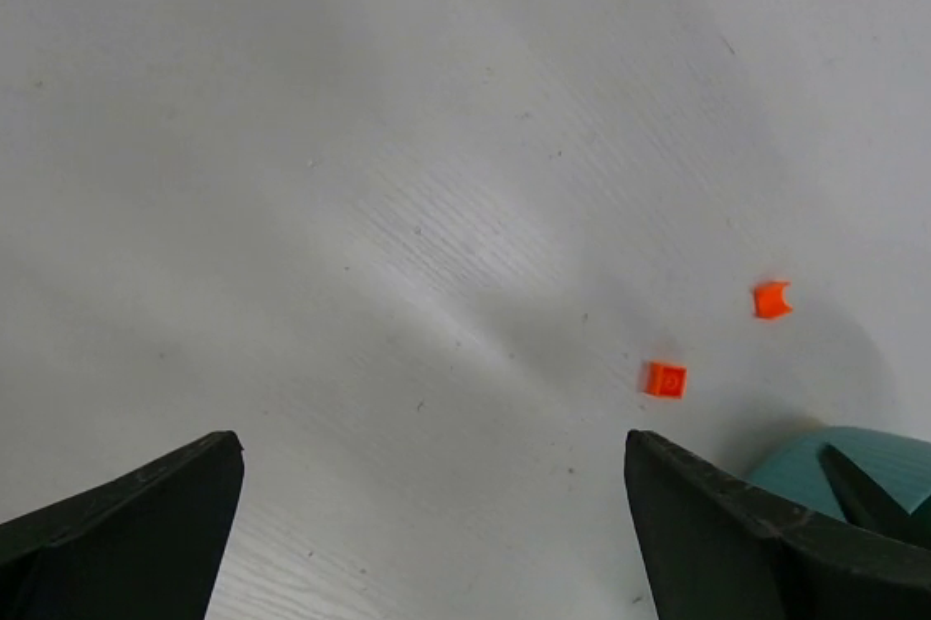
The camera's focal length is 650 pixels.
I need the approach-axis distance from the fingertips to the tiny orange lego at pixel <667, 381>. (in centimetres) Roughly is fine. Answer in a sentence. Measured along the approach axis, the fingertips are short of the tiny orange lego at pixel <667, 381> by 11 cm.
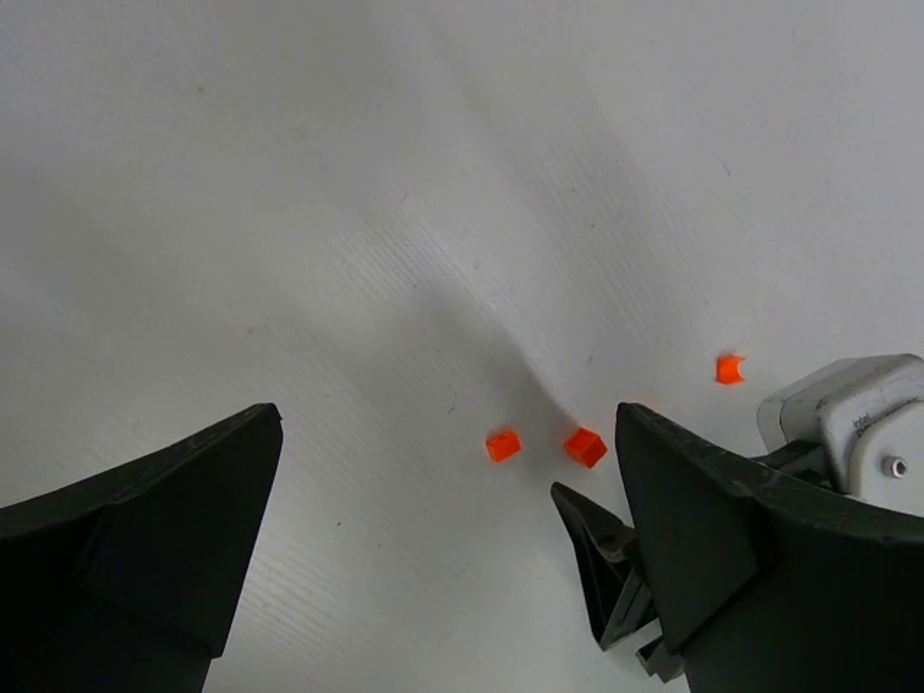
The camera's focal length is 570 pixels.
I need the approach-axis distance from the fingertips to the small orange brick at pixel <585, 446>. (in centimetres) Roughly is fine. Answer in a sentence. Measured along the approach axis, the fingertips are short of the small orange brick at pixel <585, 446> by 8 cm.
